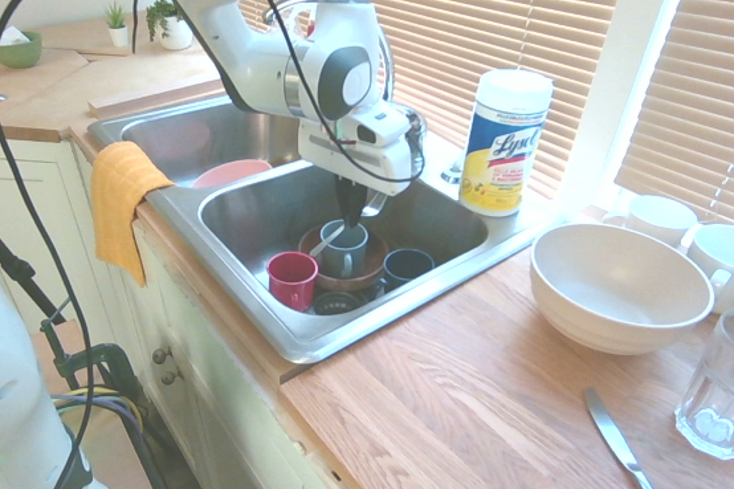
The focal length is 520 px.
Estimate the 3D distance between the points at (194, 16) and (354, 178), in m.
0.338
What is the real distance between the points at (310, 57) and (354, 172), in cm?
21.8
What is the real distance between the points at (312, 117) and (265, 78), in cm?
7.2
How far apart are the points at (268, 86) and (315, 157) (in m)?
0.213
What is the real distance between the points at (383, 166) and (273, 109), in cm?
17.6
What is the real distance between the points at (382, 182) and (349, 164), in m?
0.064
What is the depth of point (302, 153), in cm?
85.3
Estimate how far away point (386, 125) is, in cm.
71.0
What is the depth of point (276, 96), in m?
0.637
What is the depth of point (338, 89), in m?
0.609
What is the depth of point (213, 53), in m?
0.612
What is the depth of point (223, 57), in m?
0.617
